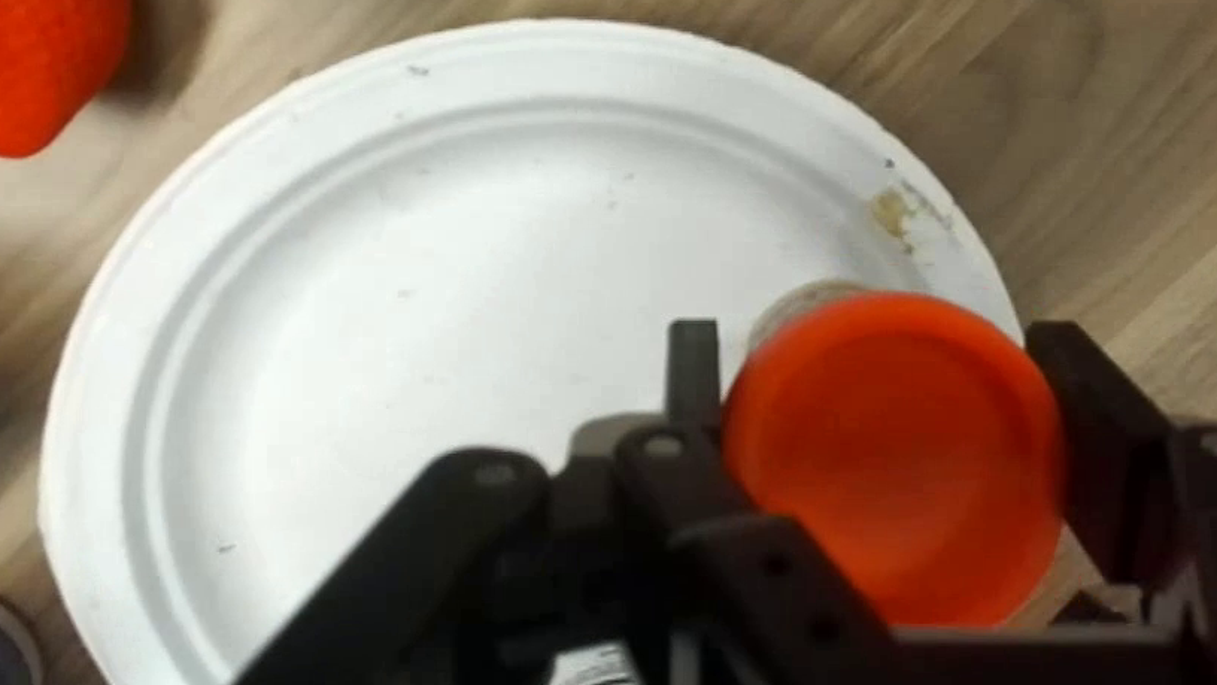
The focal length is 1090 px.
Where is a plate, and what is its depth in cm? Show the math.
Pixel: (419, 290)
Opposite edges: (38, 508), (864, 112)
Span in the image = sqrt((864 - 38)^2 + (508 - 112)^2) = 916 px
Real span ≈ 19.2 cm
Distance from the camera = focal length * real span / span in the image = 1090 * 19.2 / 916 = 22.8 cm
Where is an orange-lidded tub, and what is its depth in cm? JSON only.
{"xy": [897, 461], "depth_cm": 15.2}
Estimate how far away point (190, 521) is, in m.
0.250
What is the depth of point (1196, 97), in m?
0.253
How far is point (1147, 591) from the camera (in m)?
0.128
